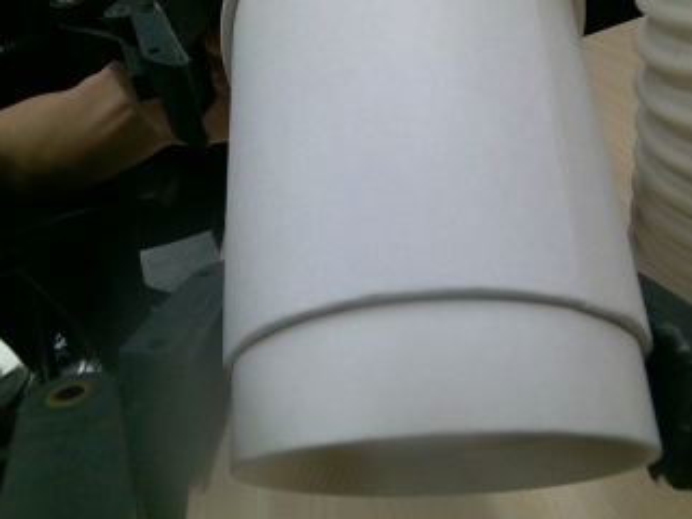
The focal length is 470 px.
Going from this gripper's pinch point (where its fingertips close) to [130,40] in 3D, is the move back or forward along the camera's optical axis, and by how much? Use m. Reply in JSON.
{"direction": "forward", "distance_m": 0.026}

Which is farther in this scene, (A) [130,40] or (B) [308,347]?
(A) [130,40]

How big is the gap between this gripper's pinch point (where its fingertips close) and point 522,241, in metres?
0.060

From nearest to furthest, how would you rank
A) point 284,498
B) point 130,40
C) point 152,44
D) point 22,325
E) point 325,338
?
point 325,338, point 152,44, point 130,40, point 284,498, point 22,325

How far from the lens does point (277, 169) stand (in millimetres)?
61

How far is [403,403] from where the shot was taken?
0.046 metres

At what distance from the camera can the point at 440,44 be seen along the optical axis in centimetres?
5.9

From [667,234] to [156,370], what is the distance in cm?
15.1

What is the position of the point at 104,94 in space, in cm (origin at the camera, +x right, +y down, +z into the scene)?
(-16.5, -11.4, 33.0)

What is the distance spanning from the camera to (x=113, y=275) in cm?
42.9

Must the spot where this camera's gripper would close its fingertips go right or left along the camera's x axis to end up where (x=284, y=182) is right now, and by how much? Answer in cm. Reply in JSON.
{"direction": "left", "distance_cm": 2.2}

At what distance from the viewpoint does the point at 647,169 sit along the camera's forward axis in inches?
5.62

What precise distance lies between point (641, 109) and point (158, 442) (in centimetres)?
15.7

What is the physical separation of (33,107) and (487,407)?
1.351ft

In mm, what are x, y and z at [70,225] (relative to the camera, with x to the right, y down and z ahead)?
(-216, -26, 378)

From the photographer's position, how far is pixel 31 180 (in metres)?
0.373

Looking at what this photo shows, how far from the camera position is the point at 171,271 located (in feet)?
5.468

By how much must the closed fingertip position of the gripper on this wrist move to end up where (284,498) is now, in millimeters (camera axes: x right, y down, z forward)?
(-39, 90, 78)

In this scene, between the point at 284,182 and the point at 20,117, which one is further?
the point at 20,117

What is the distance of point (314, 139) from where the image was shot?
59mm

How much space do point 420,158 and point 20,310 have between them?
4.115 ft

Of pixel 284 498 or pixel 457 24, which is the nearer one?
pixel 457 24

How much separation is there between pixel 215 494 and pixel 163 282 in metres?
1.528

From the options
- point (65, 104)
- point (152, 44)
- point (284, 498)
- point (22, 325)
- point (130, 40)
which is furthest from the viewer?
point (22, 325)

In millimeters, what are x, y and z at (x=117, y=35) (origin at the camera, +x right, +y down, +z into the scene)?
(-65, -64, 137)

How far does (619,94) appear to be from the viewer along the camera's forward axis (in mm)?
368

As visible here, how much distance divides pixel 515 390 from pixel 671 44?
0.115 meters
